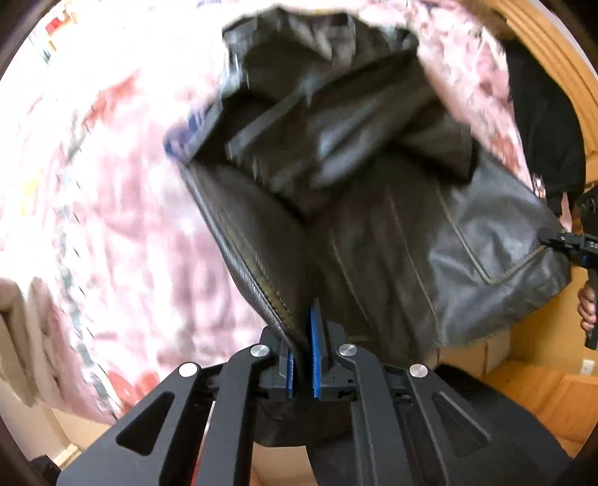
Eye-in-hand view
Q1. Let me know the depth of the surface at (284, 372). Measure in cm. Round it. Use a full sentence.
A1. In camera coordinates, the surface at (284, 372) has a depth of 8 cm.

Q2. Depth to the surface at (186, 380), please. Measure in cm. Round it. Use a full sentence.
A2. The surface at (186, 380) lies at roughly 7 cm from the camera.

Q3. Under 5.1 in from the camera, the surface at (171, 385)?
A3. yes

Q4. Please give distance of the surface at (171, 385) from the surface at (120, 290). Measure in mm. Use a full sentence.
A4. The distance separating the surface at (171, 385) and the surface at (120, 290) is roughly 265 mm.

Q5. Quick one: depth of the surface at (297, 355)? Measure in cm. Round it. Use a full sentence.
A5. In camera coordinates, the surface at (297, 355) has a depth of 9 cm.

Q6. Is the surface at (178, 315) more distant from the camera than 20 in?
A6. no

